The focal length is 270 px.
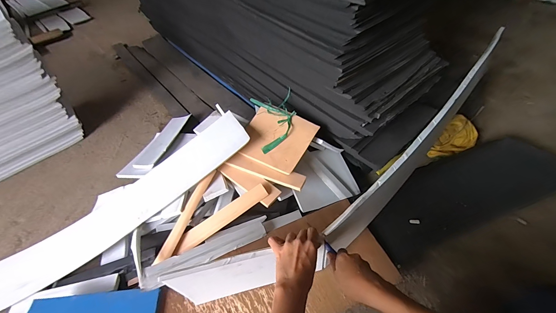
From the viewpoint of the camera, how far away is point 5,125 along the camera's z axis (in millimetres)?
943

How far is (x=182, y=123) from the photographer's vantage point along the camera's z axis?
1032 millimetres

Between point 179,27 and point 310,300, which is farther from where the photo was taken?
point 179,27

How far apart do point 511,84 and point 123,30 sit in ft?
7.09

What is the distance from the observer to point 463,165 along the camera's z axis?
2.486 feet

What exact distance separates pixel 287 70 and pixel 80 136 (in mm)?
894

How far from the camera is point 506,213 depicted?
71.0 centimetres

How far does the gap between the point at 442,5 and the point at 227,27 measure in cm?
137.1

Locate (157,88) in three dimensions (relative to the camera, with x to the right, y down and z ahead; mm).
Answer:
(-579, -327, 1296)

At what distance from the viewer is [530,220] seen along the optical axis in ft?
2.28

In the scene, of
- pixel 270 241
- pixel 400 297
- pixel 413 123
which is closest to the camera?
pixel 400 297

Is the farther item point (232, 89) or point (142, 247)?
point (232, 89)

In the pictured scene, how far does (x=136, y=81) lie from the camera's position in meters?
1.36

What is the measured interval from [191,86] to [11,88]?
2.013 feet

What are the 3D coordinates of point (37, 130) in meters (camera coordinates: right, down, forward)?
(-0.874, -0.096, 0.983)

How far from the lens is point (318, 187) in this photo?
2.465 feet

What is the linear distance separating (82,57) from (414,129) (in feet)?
6.11

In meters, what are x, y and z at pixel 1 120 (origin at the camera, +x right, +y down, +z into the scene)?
(-0.952, -0.124, 0.930)

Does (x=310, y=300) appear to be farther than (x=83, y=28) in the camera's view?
No

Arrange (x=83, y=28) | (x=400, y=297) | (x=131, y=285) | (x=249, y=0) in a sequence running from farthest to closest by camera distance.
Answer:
1. (x=83, y=28)
2. (x=249, y=0)
3. (x=131, y=285)
4. (x=400, y=297)

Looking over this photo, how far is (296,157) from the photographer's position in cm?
71.6

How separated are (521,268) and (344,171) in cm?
47.7

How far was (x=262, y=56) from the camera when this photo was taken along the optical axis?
85.7 centimetres
